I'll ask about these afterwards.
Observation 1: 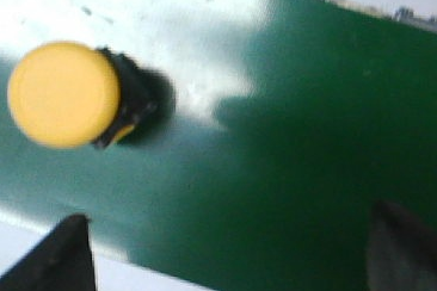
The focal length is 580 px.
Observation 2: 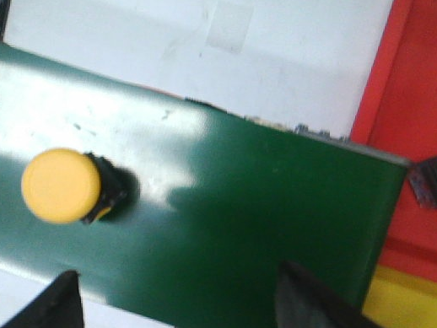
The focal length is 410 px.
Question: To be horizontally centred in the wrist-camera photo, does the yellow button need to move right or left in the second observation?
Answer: right

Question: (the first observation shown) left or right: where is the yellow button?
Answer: left

